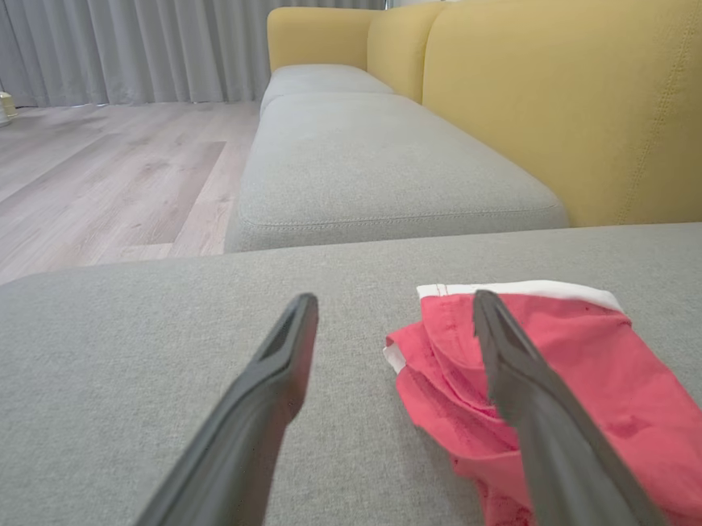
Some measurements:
Comparing pixel (253, 201) and pixel (274, 403), the more distant object is pixel (253, 201).
The estimated depth of pixel (243, 49) from the camera is 3322 mm.
Measured from the camera, the closer of pixel (285, 386) and pixel (540, 325) is pixel (285, 386).
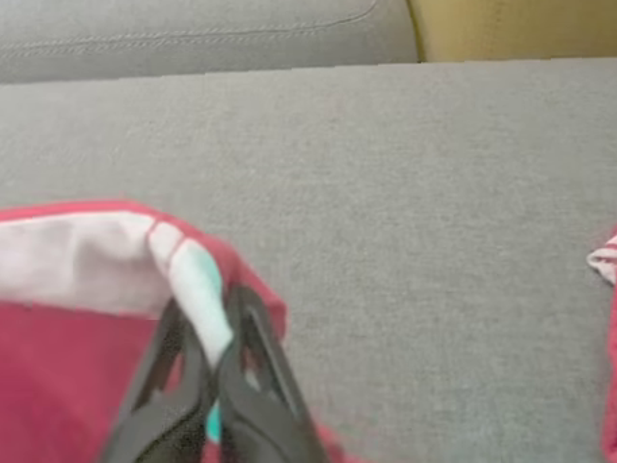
Comparing pixel (62, 348) and pixel (255, 6), the more distant object is pixel (255, 6).
The estimated depth of pixel (83, 70) from the camera is 549 mm.
Measured from the camera, the closer of pixel (253, 93) and pixel (500, 11) is pixel (253, 93).
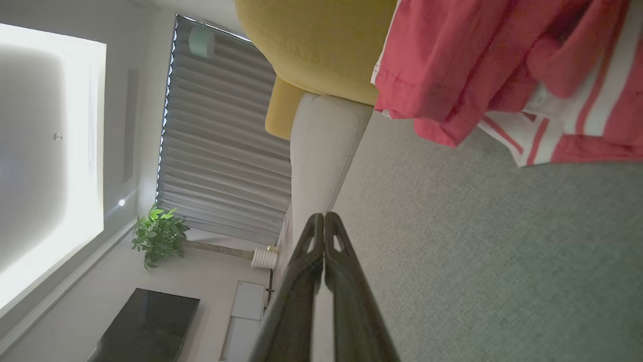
Comparing pixel (141, 49) and pixel (387, 311), the more distant object is pixel (141, 49).
The estimated depth of pixel (73, 64) from the camera is 2055 mm.
Measured from the camera, the closer of pixel (272, 193) and pixel (102, 19) is pixel (102, 19).
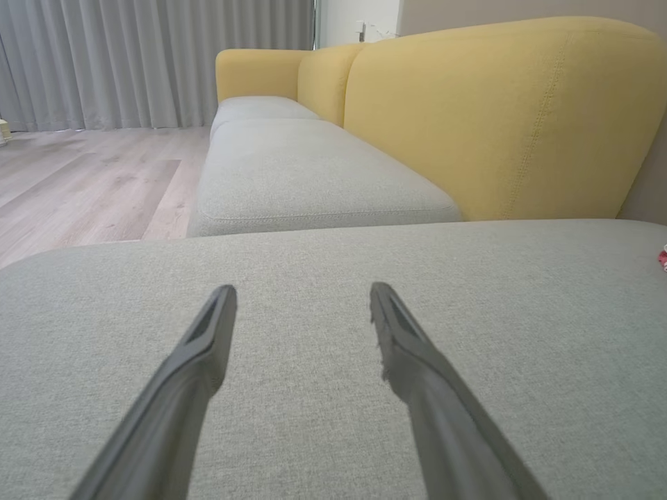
Comparing pixel (194, 126) and pixel (162, 336), the more distant object is pixel (194, 126).
The estimated depth of pixel (600, 446) from the camera is 217 mm.
Measured from the camera, the closer of pixel (399, 192) and pixel (308, 84) is pixel (399, 192).
